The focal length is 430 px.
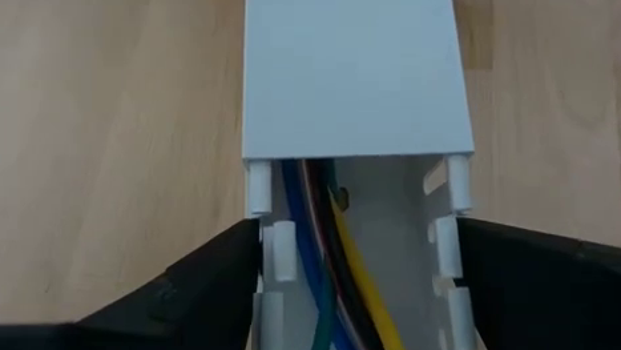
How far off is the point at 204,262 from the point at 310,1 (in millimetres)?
67

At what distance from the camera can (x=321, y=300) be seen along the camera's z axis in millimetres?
108

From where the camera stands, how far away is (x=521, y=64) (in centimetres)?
15.2

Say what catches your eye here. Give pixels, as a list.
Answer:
- cables [349, 308]

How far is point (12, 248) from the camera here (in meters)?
0.137

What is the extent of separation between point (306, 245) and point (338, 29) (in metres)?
0.054

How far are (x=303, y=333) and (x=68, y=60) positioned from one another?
0.126m

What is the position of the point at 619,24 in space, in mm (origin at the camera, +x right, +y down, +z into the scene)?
(115, -56, 156)

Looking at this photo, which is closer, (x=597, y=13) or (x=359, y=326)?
(x=359, y=326)

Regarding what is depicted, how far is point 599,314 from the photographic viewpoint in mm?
61

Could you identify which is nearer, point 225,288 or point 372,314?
point 225,288

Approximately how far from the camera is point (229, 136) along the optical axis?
14.7cm

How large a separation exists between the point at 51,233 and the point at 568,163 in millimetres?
171

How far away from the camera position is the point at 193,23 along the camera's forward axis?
159mm

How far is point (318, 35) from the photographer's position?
101 mm

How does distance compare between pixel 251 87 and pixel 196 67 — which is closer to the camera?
pixel 251 87

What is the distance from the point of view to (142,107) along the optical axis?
150mm

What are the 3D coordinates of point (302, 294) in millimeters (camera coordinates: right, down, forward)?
(-2, 35, 126)
